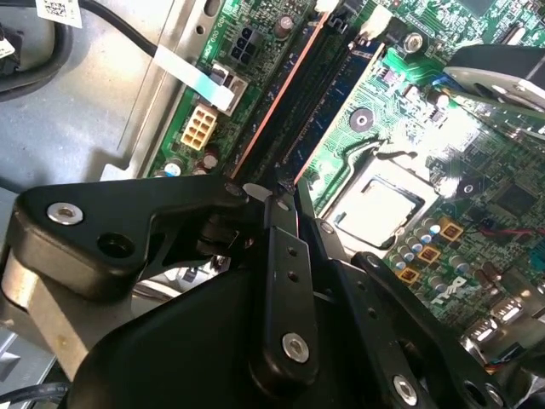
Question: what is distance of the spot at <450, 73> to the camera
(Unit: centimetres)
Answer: 13.4

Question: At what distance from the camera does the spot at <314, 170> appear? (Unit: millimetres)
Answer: 177

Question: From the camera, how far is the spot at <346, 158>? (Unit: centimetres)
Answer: 17.4

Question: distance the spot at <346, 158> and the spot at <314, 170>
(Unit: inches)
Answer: 0.7

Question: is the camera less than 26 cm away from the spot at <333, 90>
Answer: Yes

